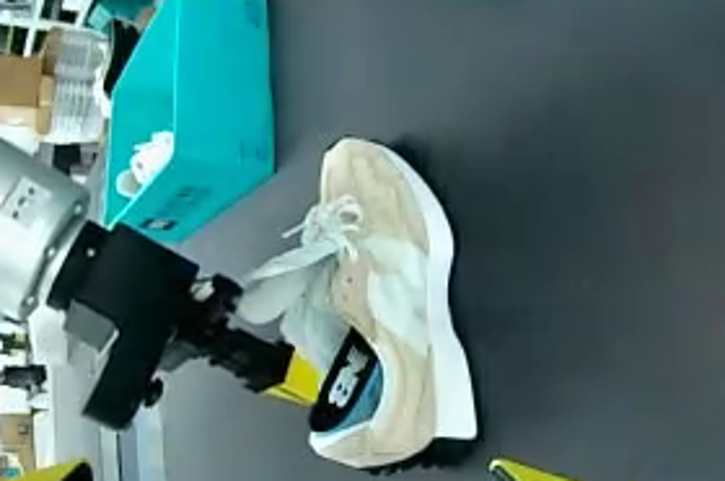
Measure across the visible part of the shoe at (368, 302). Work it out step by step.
True size ~ 15.8 cm
Edge pixels: (248, 319), (445, 292)
Size in pixels = sqrt((445 - 248)**2 + (319 - 292)**2) = 199 px
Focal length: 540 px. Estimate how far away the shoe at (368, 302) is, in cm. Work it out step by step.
Distance = focal length * true size / size in pixels = 540 * 15.8 / 199 = 42.9 cm
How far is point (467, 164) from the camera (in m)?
0.420
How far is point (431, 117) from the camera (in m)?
0.458
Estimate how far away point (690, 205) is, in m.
0.261
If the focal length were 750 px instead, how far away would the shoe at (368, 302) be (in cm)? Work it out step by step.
Distance = focal length * true size / size in pixels = 750 * 15.8 / 199 = 59.5 cm
